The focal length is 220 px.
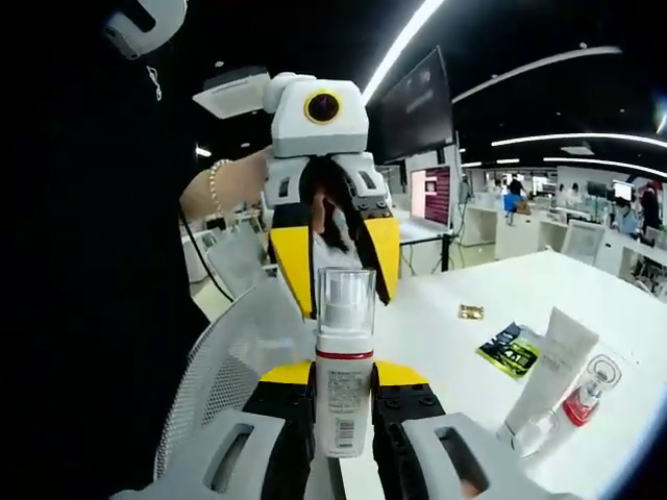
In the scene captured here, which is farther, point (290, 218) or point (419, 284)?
point (419, 284)

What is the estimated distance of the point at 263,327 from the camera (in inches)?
12.02

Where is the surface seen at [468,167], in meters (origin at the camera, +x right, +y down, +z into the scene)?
(3.067, -2.331, 4.579)

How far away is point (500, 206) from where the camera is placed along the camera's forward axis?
254.0 cm

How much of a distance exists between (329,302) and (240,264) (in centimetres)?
89.4

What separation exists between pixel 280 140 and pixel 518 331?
524 mm

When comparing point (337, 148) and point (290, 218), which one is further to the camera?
point (337, 148)

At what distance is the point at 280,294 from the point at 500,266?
79.8 cm

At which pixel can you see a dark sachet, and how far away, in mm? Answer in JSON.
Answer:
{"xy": [508, 349], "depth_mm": 309}

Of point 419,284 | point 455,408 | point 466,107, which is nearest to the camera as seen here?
point 455,408

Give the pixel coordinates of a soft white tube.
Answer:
[547,375]

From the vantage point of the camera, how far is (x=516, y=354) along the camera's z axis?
0.946ft

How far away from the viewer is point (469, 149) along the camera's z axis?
4.309 metres

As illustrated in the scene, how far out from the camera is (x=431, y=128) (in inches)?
23.30

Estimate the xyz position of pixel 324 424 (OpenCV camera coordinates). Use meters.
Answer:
(-0.011, 0.085, 0.089)

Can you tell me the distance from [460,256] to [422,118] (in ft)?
8.952

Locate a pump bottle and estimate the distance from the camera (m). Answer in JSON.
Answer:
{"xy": [344, 364], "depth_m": 0.091}

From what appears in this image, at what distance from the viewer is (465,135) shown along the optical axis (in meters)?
4.164

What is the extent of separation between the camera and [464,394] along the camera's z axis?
25.1cm

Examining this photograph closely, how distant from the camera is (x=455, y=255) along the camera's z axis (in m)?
3.136
